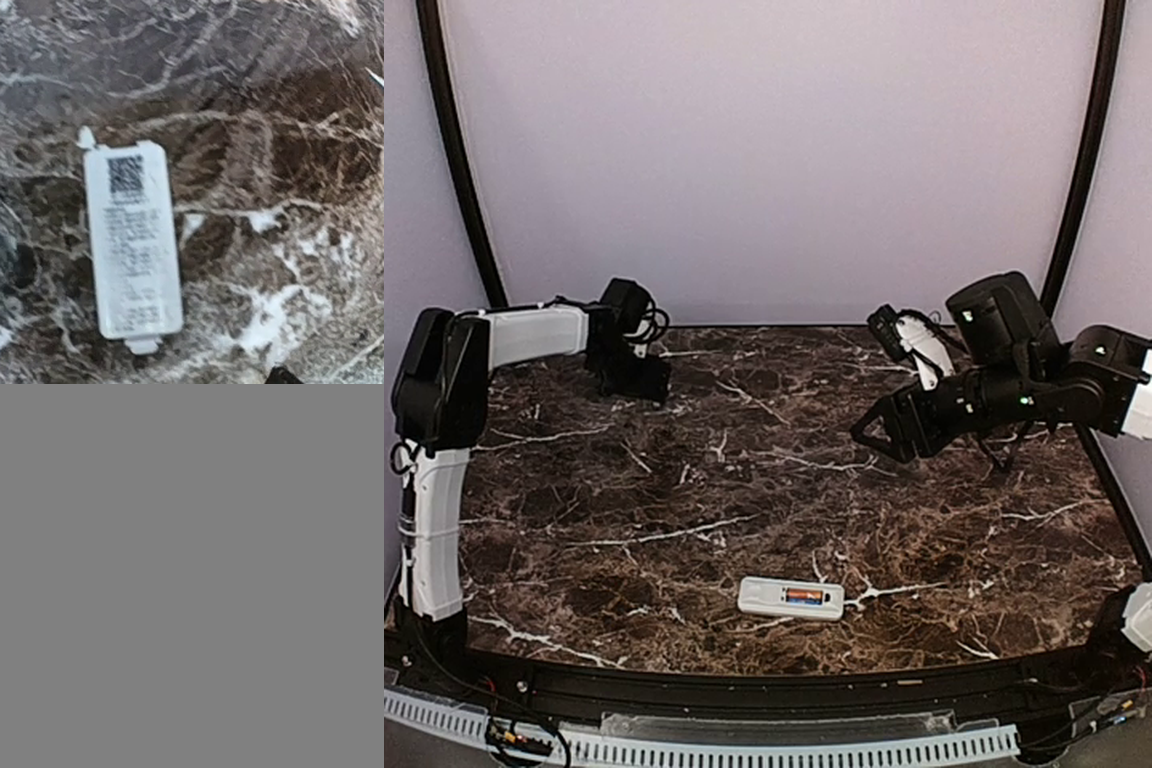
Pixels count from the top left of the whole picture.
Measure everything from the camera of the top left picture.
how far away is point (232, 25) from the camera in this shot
Roughly 13.2 centimetres from the viewpoint.

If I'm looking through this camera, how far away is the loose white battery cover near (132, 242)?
About 11.9 centimetres from the camera.

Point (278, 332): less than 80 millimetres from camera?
No

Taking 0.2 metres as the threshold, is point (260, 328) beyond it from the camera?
No

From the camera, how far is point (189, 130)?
Roughly 12.8 centimetres from the viewpoint.

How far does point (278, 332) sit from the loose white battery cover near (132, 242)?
Estimated: 5.8 centimetres.

